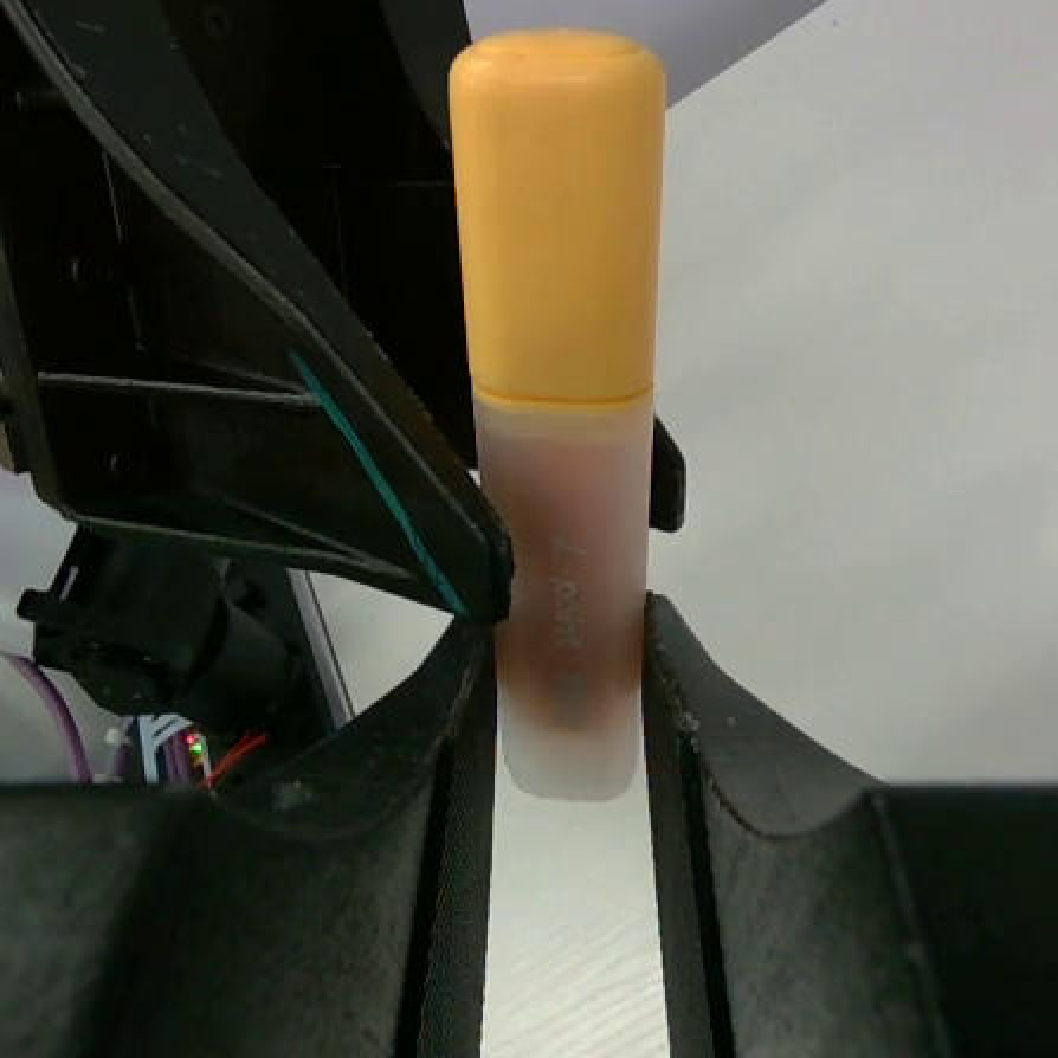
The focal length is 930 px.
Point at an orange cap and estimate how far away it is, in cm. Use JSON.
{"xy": [557, 112], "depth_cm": 9.7}
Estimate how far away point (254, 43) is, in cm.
15.1
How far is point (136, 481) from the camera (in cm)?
14.6
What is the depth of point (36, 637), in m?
0.39
